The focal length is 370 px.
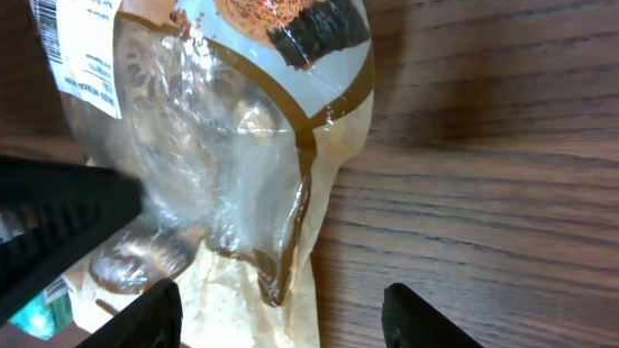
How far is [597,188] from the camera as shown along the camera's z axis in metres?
0.11

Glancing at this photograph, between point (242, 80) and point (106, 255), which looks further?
point (106, 255)

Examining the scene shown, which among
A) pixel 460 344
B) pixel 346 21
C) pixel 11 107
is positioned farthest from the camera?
pixel 11 107

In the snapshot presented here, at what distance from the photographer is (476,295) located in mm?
139

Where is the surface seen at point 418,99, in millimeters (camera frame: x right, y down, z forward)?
(36, -24, 121)

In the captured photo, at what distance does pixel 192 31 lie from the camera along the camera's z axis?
0.326 ft

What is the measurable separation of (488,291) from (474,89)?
7.4 cm

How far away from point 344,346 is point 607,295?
101 mm

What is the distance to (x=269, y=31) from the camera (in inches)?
3.59

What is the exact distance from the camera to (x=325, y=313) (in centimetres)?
16.5

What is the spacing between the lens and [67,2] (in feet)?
0.35

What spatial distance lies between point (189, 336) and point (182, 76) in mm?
121

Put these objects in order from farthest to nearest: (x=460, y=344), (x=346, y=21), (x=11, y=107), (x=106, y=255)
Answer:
(x=11, y=107) > (x=106, y=255) > (x=346, y=21) > (x=460, y=344)

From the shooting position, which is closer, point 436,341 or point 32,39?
point 436,341

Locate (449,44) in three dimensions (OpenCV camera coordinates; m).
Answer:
(0.043, -0.040, 0.112)

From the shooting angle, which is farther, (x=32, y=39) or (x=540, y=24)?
(x=32, y=39)

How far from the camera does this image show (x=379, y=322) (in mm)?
157

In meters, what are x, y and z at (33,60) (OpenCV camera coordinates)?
(-0.134, -0.055, 0.167)

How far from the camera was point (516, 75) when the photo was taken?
4.32 inches

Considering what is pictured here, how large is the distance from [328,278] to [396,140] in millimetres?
68

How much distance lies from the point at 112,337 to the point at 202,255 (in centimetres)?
8.5

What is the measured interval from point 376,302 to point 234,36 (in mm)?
118

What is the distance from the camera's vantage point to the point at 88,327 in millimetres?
194
